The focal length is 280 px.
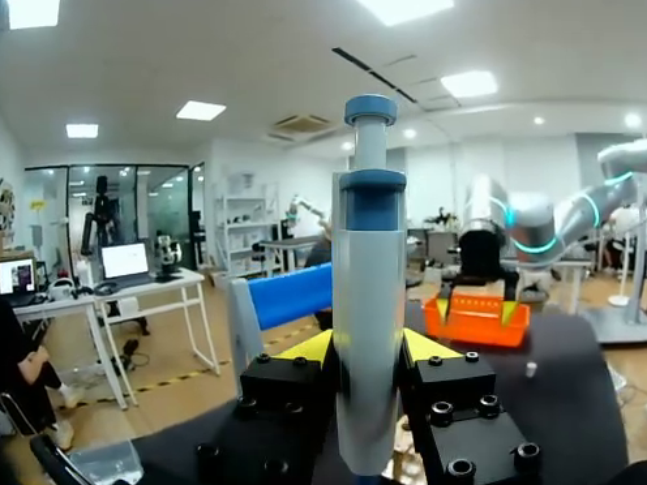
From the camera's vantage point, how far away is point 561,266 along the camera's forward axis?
4.264 ft

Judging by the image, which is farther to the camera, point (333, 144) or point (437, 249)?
point (333, 144)

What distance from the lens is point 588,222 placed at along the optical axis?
17.12 inches

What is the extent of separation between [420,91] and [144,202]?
5.379 m

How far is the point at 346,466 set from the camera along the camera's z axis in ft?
0.998

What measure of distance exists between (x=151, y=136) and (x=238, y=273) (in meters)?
2.920

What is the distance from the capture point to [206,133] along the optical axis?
4345 millimetres

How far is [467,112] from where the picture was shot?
3293mm

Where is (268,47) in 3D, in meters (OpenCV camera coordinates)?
(-0.576, -1.742, 2.029)

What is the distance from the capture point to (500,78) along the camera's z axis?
7.474ft

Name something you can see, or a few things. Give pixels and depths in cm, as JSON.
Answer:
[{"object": "pipette", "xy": [368, 308], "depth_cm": 7.9}]

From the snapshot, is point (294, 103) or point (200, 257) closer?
point (294, 103)

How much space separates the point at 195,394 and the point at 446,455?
1.989 meters

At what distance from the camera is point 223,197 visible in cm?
443.3

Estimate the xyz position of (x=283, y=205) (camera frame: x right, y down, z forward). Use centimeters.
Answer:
(-81.4, -74.2, 555.3)

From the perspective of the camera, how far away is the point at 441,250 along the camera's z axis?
3917mm

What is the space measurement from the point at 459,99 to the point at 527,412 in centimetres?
387.1

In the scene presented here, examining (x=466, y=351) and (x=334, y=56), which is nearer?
(x=466, y=351)
